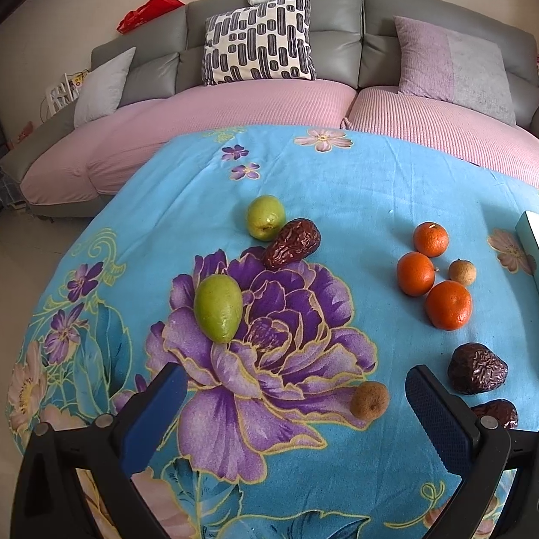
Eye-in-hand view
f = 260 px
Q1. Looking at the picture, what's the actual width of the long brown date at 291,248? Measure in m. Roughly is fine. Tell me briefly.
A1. A grasp on the long brown date at 291,248 requires a jaw opening of about 0.03m.

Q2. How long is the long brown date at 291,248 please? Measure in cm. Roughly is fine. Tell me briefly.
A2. The span of the long brown date at 291,248 along its longest direction is 5cm.

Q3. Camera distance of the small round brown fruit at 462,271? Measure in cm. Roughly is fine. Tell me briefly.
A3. Measured from the camera, the small round brown fruit at 462,271 is 19cm away.

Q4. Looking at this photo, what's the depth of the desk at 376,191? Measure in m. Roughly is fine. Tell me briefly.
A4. Looking through the camera, the desk at 376,191 is about 0.28m away.

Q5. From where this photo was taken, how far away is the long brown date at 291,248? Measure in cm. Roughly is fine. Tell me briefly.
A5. The depth of the long brown date at 291,248 is 21cm.

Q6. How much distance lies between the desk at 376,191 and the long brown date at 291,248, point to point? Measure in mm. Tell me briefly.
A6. As the crow flies, the desk at 376,191 to the long brown date at 291,248 is 146mm.

